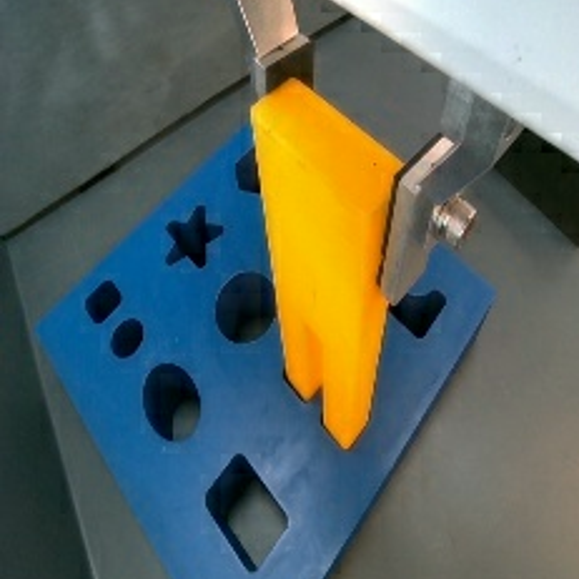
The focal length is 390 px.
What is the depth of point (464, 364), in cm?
29.7
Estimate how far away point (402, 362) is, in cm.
24.7
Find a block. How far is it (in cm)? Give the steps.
Position in the image: (169, 352)
Edges: (78, 285), (390, 475)
Apparent span = sqrt((390 - 78)^2 + (475 - 285)^2) = 365 px
Actual span ≈ 24.1 cm
Distance = focal length * actual span / apparent span = 390 * 24.1 / 365 = 25.8 cm
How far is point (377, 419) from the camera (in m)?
0.234
